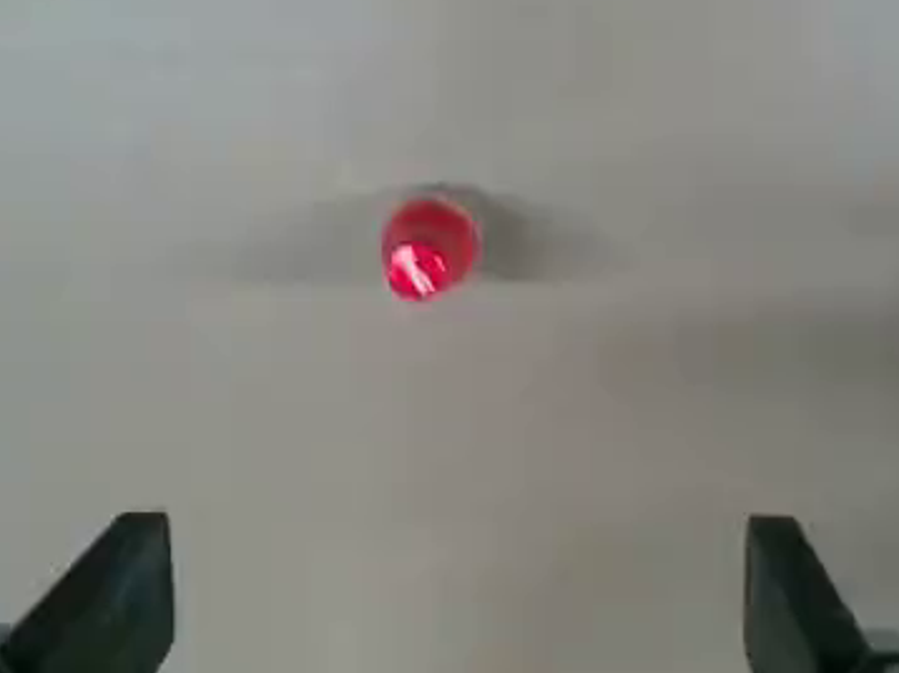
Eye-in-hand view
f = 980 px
Measured sideways from the fingers, the position of the red bottle is 4.3 cm to the left.
The fingertips would draw even with the red bottle after a forward move of 35.5 cm.
